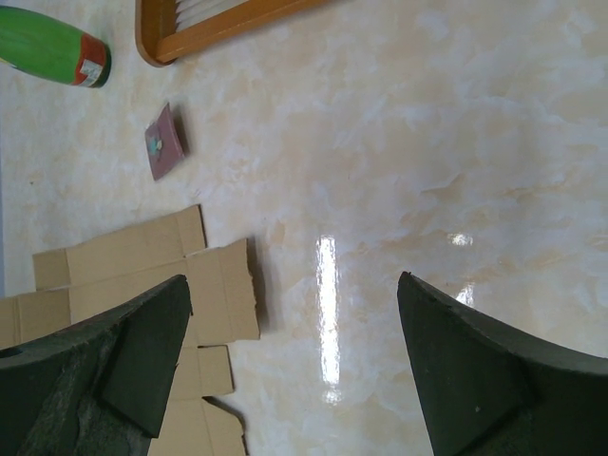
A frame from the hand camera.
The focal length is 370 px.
the cardboard at column 161, row 241 measured width (centimeters): 5
the cardboard at column 161, row 241 z-depth (centimeters): 40
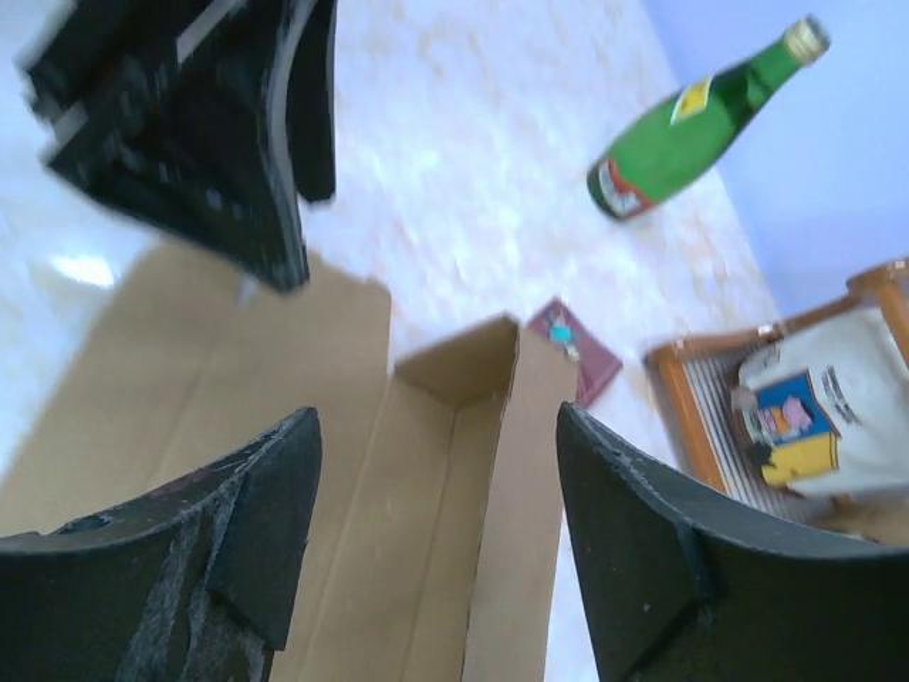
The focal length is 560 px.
the green bottle at column 679, row 138 measured width (centimeters): 5
the cardboard at column 428, row 574 z-depth (centimeters): 29
